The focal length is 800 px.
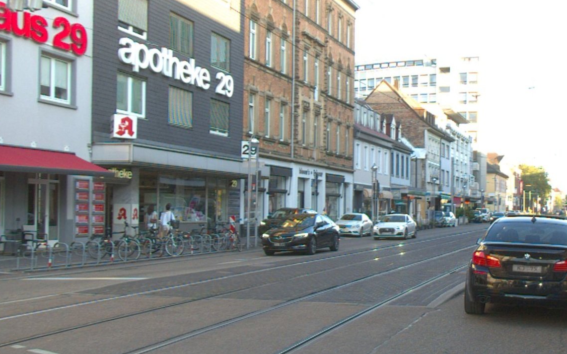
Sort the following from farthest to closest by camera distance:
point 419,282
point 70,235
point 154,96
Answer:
point 154,96 → point 70,235 → point 419,282

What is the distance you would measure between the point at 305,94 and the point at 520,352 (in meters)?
42.8

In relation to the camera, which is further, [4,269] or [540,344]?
[4,269]

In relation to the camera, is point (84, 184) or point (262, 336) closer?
point (262, 336)

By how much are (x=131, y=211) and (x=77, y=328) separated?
22.2 metres

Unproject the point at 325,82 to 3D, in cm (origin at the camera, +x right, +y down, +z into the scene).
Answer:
(290, -612, 5460)

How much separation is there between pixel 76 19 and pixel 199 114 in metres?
9.45

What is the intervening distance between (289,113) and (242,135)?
294 inches

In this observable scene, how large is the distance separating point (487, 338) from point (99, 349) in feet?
14.8

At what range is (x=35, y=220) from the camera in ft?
89.0

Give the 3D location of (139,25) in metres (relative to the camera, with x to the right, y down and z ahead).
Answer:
(-5.67, -5.72, 32.77)

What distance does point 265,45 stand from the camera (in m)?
45.2

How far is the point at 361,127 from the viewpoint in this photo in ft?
211

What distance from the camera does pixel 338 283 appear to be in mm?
16546

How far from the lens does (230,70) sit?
134 ft

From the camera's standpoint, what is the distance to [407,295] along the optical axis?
46.6 feet

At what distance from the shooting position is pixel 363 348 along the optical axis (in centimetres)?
873

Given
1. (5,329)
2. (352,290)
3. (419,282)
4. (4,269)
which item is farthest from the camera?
(4,269)

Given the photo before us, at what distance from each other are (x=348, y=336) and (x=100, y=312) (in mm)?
4195

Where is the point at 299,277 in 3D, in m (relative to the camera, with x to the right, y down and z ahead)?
(0.36, 2.16, 18.02)

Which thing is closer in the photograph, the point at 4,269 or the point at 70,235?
the point at 4,269

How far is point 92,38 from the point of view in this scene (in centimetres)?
2996

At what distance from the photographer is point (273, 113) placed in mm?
46355
